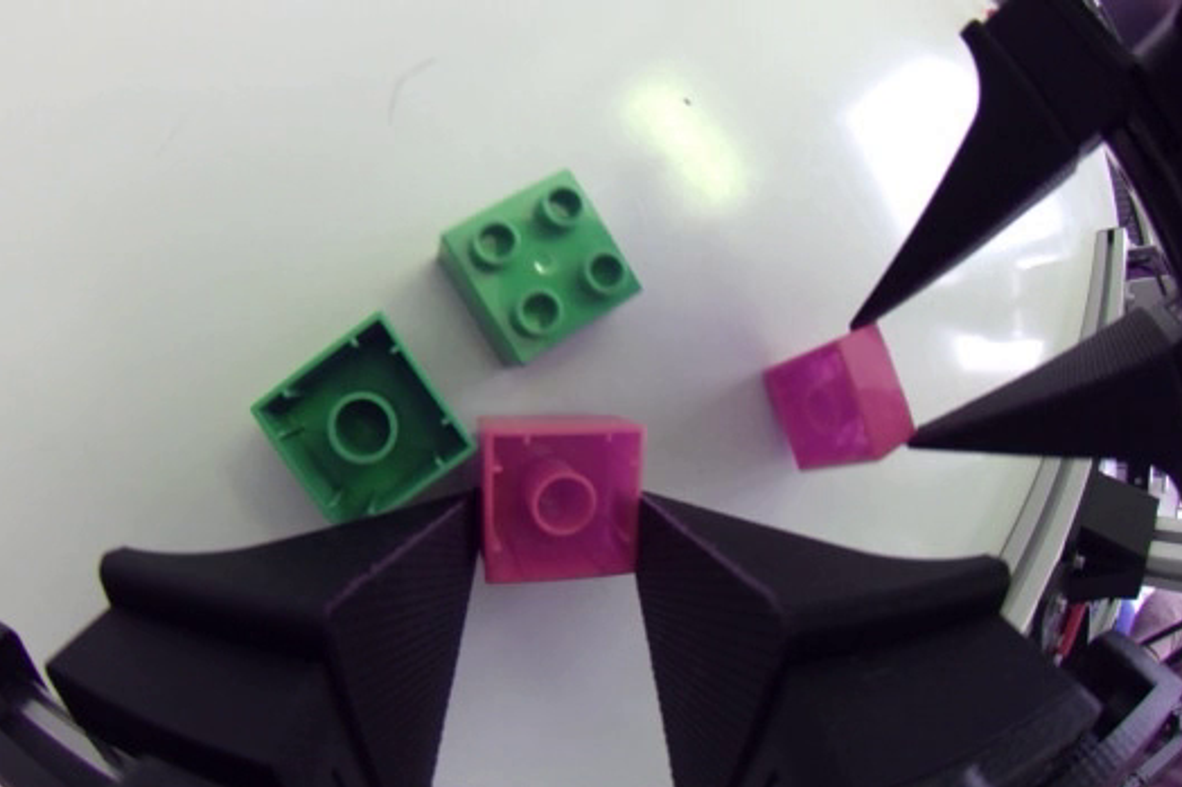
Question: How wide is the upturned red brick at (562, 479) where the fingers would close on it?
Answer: Looks like 30 mm.

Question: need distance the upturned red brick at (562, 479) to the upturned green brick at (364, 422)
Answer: I'd say 38 mm.

